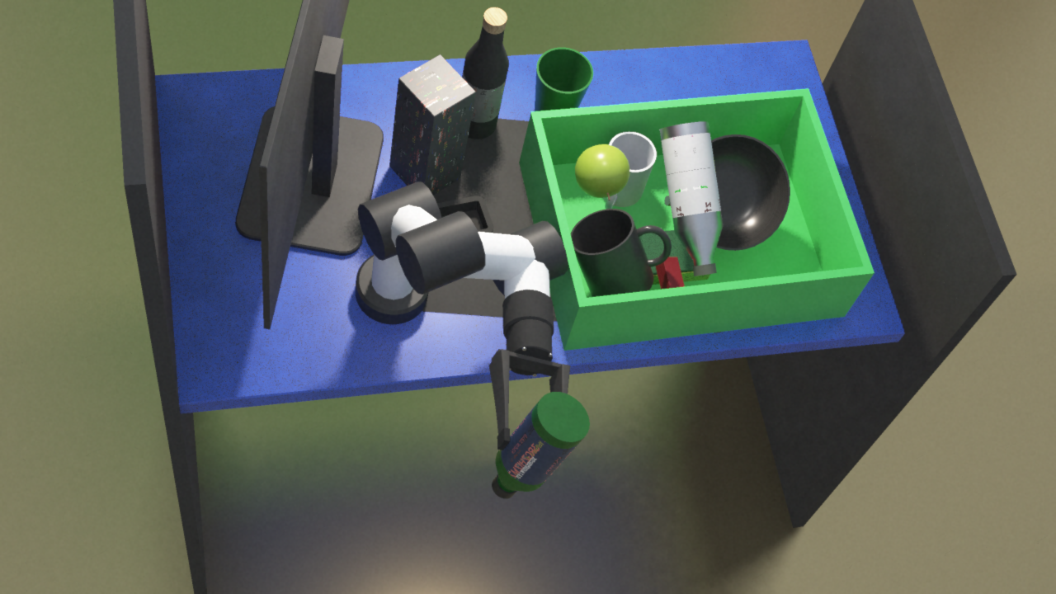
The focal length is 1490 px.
1. Along the viewing direction, how far away is the block located at (670, 274) in m? Answer in JSON.
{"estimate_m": 2.0}
2. Please report the distance between the lens and the spot at pixel (709, 362). (in m) Answer in JSON.
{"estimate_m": 2.9}
3. Is the spot at pixel (384, 58) nearer than 2.3 meters to the camera or not? Answer in JSON.
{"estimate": false}
4. What depth would a depth sensor at the camera report for the monitor located at (292, 150) in m? Answer in JSON.
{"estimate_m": 1.7}
5. How much further away from here is the spot at pixel (533, 385) than the bottle located at (487, 73) in m? Answer in JSON.
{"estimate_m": 0.8}
6. From the camera, how far is the cup located at (562, 77) in m? Answer in JSON.
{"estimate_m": 2.1}
7. How much distance lies between the block located at (670, 274) and the cup located at (562, 77), point to point in m? Answer in JSON.
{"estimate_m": 0.3}
8. Depth estimate for the spot at pixel (346, 138), please. (in m) Answer in JSON.
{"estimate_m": 2.1}
